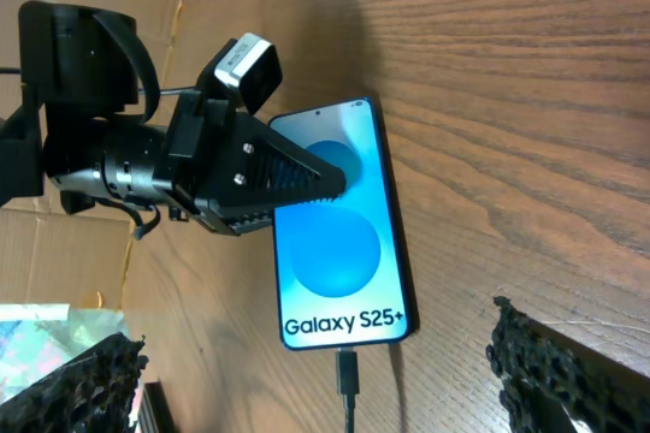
Do we move right or left to line up with the phone at (338, 264)? Answer: right
Would the gripper still be short of the phone at (338, 264) after advancing 100 millimeters in the direction it points? (yes/no) Answer: yes
